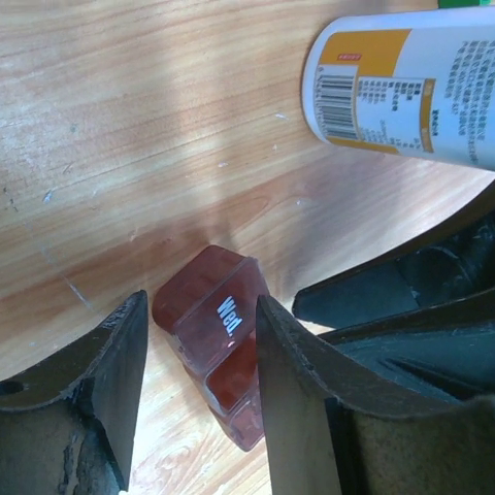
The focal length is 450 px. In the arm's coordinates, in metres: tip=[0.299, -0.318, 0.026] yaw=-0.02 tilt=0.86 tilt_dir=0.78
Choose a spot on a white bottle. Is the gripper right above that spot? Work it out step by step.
White bottle: at (491, 88)
Spot straight below the gripper: (201, 303)
Gap right in the picture ≈ 0.068 m
Gap up in the picture ≈ 0.070 m
Picture right, in the arm's axes = (cos(yaw), sin(yaw)) = (cos(-0.02), sin(-0.02)) = (1.000, -0.020)
Picture up, in the arm's axes = (-sin(yaw), cos(yaw)) = (0.020, 1.000)
Move = gap right × picture right + gap up × picture up = 0.068 × (1.000, -0.020) + 0.070 × (0.020, 1.000) = (0.069, 0.069) m
Target = tip + move = (0.299, -0.318) + (0.069, 0.069) = (0.368, -0.249) m
Length of the move = √(0.069² + 0.069²) = 0.098 m
Lined up (within 0.02 m)? 0.098 ≥ 0.02, so no
